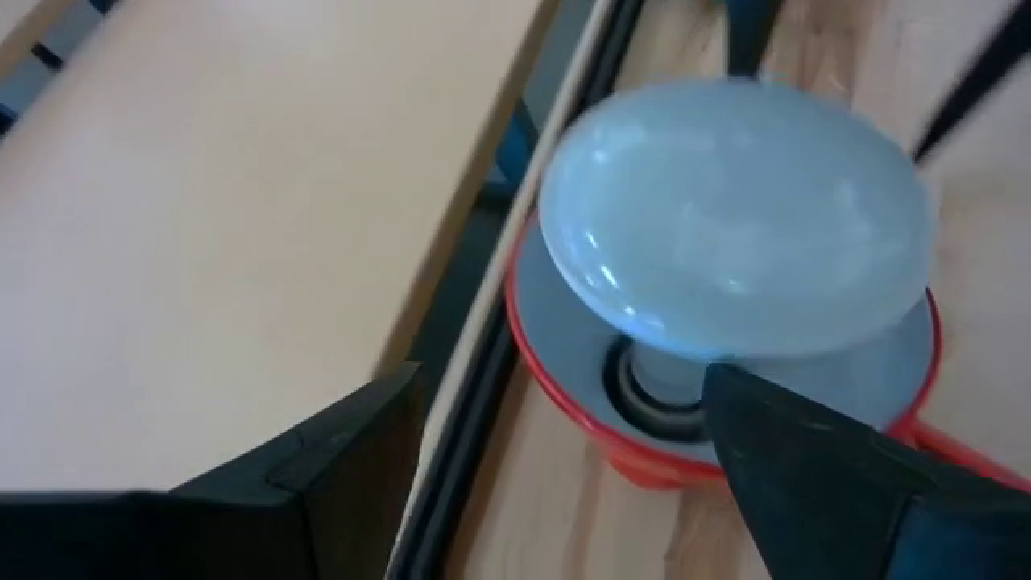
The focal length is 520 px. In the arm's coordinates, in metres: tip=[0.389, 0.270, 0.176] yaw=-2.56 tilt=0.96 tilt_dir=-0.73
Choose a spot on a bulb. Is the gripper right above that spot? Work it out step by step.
Bulb: pixel (738, 207)
Spot straight below the gripper: (603, 432)
Gap right in the image ≈ 0.042 m
Gap up in the image ≈ 0.037 m
Image right, in the arm's axes = (cos(yaw), sin(yaw)) = (cos(-2.56), sin(-2.56)) = (-0.836, -0.549)
Image up, in the arm's axes = (-sin(yaw), cos(yaw)) = (0.549, -0.836)
Move = gap right × image right + gap up × image up = 0.042 × (-0.836, -0.549) + 0.037 × (0.549, -0.836) = (-0.015, -0.054) m
New position = tip + move = (0.389, 0.270) + (-0.015, -0.054) = (0.374, 0.216) m
Length of the move = √((-0.015)² + (-0.054)²) = 0.056 m
Lined up (within 0.02 m)? 0.056 ≥ 0.02, so no
